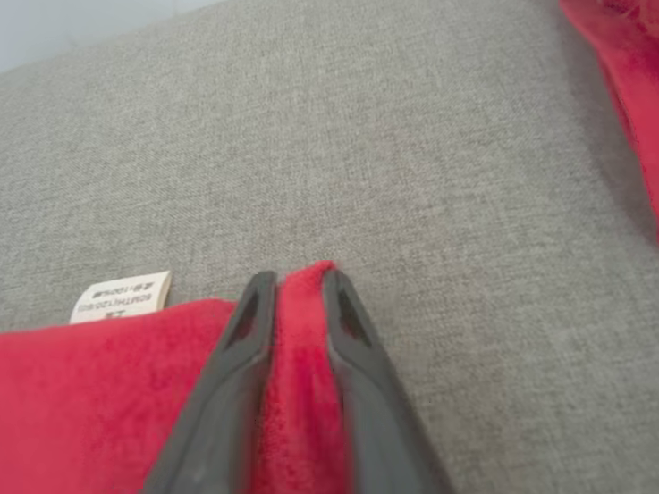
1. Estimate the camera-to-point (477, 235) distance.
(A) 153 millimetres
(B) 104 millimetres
(B)
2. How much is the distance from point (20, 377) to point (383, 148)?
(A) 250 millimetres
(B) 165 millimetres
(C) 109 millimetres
(C)
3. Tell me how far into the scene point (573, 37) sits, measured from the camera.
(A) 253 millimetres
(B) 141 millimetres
(B)
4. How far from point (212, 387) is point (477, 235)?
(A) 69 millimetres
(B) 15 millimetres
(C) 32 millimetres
(A)
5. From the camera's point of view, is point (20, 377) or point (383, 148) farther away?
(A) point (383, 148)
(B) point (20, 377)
(A)
